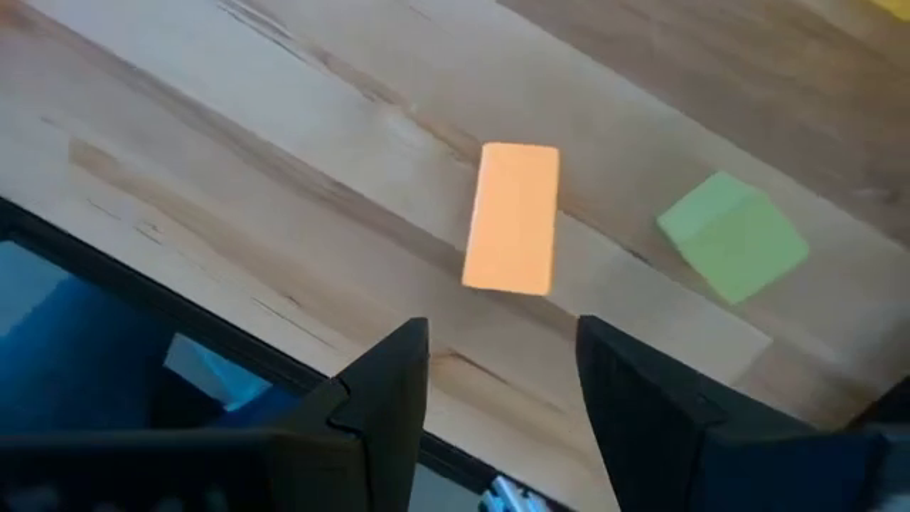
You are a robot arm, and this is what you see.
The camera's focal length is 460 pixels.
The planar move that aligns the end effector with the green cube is 0.08 metres to the right and 0.01 metres up.
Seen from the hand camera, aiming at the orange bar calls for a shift up.
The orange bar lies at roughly 0.15 metres from the camera.
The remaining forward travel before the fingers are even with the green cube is 0.04 metres.
